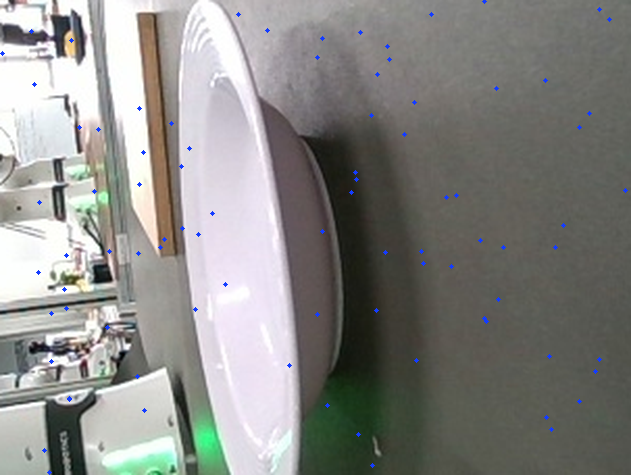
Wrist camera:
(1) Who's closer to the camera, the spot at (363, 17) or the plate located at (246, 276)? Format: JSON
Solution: {"answer": "spot at (363, 17)"}
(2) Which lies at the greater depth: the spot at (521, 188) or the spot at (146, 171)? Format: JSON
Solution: {"answer": "spot at (146, 171)"}
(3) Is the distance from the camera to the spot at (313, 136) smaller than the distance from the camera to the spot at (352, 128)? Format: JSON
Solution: {"answer": false}
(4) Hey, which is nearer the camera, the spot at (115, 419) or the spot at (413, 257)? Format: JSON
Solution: {"answer": "spot at (413, 257)"}
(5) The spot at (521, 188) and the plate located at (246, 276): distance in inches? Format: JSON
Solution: {"answer_in": 9.2}
